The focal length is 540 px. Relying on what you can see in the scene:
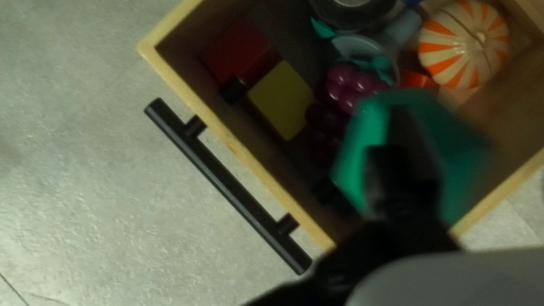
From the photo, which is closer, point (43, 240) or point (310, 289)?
point (310, 289)

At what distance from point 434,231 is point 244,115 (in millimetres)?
223

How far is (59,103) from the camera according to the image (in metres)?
0.37

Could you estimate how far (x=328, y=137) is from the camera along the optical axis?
0.33 m

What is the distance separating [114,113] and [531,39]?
0.29 m

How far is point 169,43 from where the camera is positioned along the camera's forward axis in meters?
0.24

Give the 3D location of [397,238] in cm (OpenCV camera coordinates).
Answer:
(2.5, 1.7, 10.6)

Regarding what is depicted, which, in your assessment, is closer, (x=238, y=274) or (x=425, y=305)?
(x=425, y=305)

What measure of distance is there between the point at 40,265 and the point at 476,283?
0.36m

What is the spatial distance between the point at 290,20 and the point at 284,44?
1.7 cm

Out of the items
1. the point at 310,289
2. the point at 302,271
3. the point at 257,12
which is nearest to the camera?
the point at 310,289

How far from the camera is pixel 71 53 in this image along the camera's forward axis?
0.37m

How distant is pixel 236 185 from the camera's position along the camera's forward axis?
30.4 centimetres

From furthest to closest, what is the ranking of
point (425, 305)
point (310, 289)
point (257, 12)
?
point (257, 12) > point (310, 289) > point (425, 305)

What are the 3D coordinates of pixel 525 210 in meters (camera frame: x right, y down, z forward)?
(0.180, 0.041, 0.384)

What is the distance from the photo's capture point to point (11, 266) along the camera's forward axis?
1.249 ft

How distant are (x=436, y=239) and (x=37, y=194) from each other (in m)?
0.34

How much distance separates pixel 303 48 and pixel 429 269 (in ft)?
0.98

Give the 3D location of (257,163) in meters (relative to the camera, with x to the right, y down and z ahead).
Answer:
(-0.006, 0.004, 0.231)

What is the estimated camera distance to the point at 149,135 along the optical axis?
0.37 metres

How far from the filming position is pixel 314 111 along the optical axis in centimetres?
33.2

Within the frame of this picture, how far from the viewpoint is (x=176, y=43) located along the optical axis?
0.25m

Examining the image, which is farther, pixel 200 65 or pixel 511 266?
pixel 200 65
